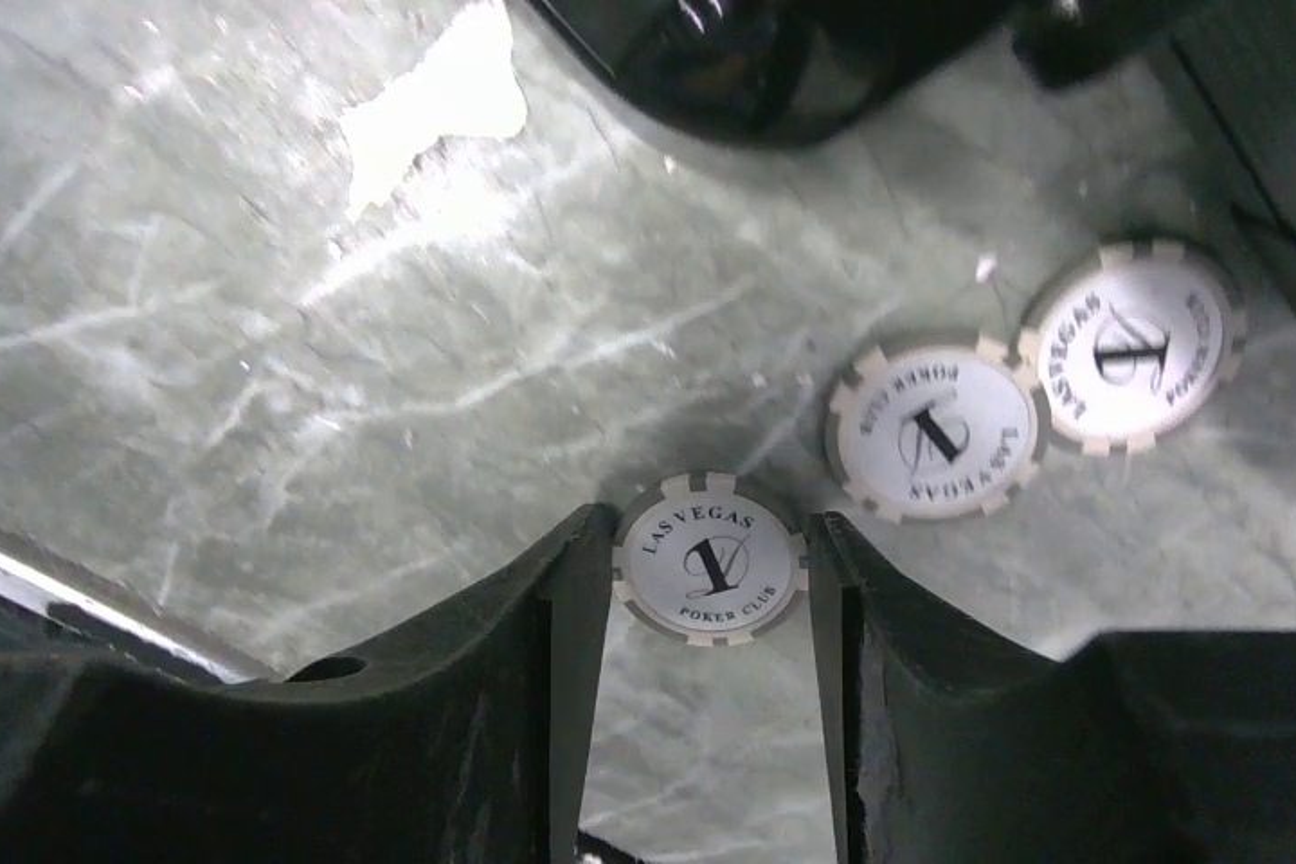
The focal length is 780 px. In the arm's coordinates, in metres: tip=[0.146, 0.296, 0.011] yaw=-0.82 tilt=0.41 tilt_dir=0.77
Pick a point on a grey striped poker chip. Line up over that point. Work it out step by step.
Grey striped poker chip: pixel (710, 549)
Where the gripper would land: (713, 522)
Gap right in the picture ≈ 0.000 m
Gap up in the picture ≈ -0.006 m
Picture right, in the arm's axes = (cos(yaw), sin(yaw)) = (cos(-0.82), sin(-0.82)) = (0.682, -0.731)
Picture up, in the arm's axes = (-sin(yaw), cos(yaw)) = (0.731, 0.682)
Move = gap right × picture right + gap up × picture up = 0.000 × (0.682, -0.731) + (-0.006) × (0.731, 0.682) = (-0.004, -0.004) m
Goal = tip + move = (0.146, 0.296) + (-0.004, -0.004) = (0.142, 0.292) m
Distance to move = √((-0.004)² + (-0.004)²) = 0.006 m
Lined up to begin with (within 0.02 m)? 0.006 < 0.02, so yes
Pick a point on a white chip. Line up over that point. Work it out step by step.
White chip: pixel (938, 409)
Where the gripper would land: (713, 522)
Gap right in the picture ≈ 0.041 m
Gap up in the picture ≈ 0.025 m
Picture right, in the arm's axes = (cos(yaw), sin(yaw)) = (cos(-0.82), sin(-0.82)) = (0.682, -0.731)
Picture up, in the arm's axes = (-sin(yaw), cos(yaw)) = (0.731, 0.682)
Move = gap right × picture right + gap up × picture up = 0.041 × (0.682, -0.731) + 0.025 × (0.731, 0.682) = (0.046, -0.013) m
Goal = tip + move = (0.146, 0.296) + (0.046, -0.013) = (0.192, 0.283) m
Distance to move = √(0.046² + (-0.013)²) = 0.048 m
Lined up to begin with (within 0.02 m)? 0.048 ≥ 0.02, so no
